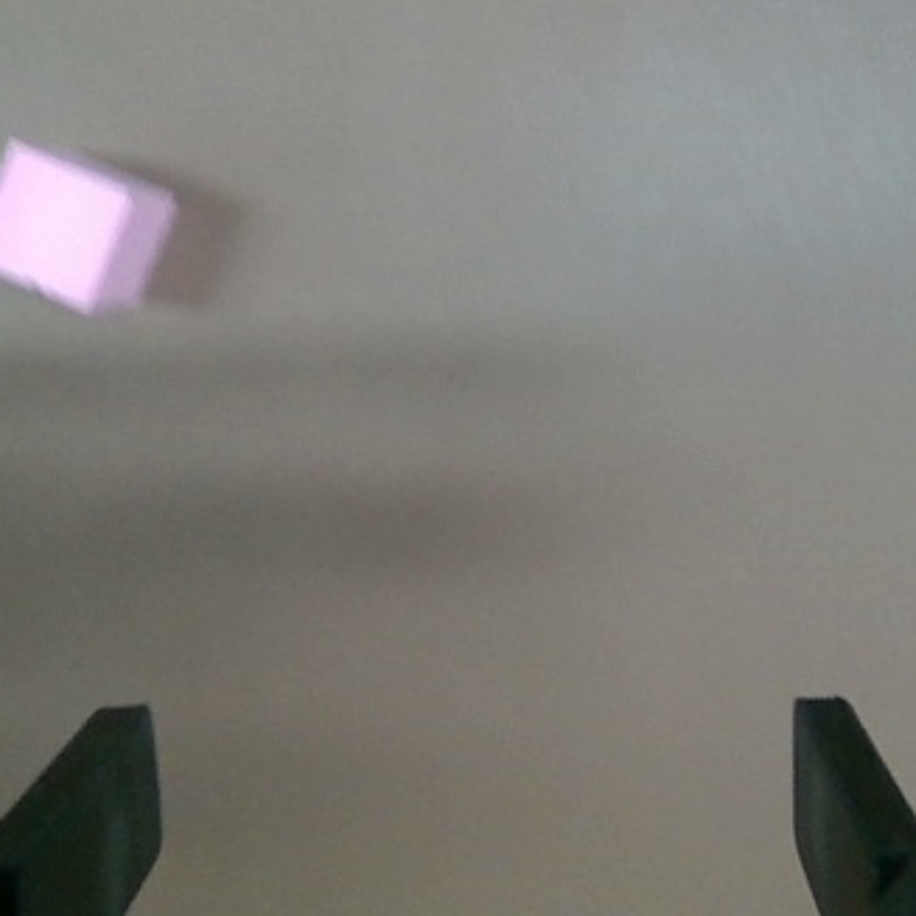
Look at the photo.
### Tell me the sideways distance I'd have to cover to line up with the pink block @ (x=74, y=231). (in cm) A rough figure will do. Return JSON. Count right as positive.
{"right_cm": -21}

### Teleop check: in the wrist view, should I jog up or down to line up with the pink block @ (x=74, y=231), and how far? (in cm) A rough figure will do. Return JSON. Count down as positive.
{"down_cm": -6}

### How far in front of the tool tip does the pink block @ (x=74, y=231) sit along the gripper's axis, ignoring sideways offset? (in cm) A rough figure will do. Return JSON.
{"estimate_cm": 36}

